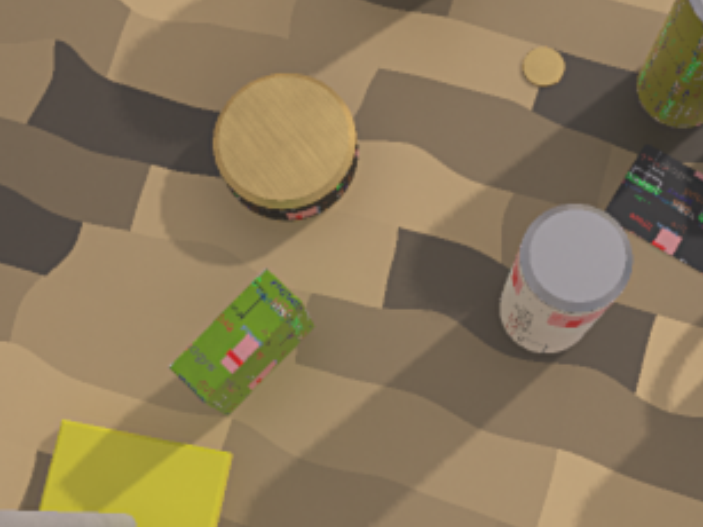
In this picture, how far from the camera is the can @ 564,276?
about 50.3 cm
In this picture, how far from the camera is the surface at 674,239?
about 63.9 cm
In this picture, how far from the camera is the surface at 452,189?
about 65.6 cm
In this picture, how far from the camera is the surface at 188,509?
about 60.5 cm
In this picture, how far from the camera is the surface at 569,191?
about 65.1 cm
